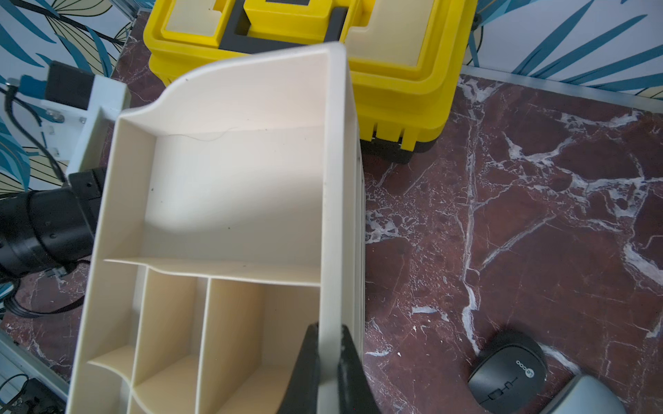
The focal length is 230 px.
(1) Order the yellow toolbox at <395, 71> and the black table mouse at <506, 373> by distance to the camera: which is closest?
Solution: the yellow toolbox
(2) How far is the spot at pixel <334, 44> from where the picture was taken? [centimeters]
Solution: ~10.0 centimeters
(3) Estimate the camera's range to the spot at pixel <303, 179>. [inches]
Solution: ~5.9 inches
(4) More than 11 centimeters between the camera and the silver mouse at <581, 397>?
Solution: yes
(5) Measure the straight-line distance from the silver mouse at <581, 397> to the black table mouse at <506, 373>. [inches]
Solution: ~3.3 inches
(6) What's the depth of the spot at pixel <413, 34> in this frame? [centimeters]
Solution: ~20.7 centimeters
